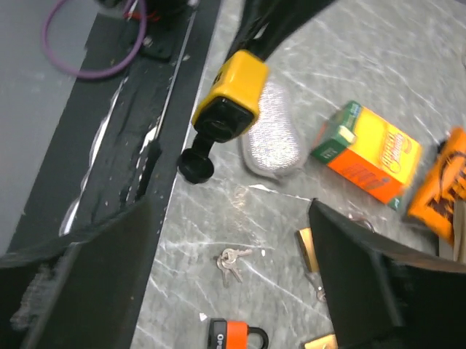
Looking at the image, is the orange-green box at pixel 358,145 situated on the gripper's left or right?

right

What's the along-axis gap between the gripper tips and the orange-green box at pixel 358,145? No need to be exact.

~18 cm

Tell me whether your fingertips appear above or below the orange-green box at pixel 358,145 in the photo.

below

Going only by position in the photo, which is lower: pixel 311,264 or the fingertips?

pixel 311,264

